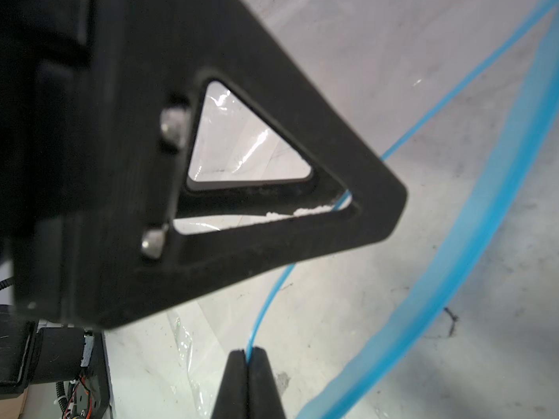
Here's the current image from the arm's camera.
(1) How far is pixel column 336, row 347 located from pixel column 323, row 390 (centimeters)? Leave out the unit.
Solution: 2.1
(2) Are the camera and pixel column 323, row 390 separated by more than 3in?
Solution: Yep.
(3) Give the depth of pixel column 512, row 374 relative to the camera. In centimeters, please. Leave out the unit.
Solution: 10.0
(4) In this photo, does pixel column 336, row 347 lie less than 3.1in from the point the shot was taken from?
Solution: Nope.
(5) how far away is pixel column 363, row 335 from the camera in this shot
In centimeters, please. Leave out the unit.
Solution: 13.1
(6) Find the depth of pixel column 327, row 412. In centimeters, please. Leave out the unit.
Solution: 13.1
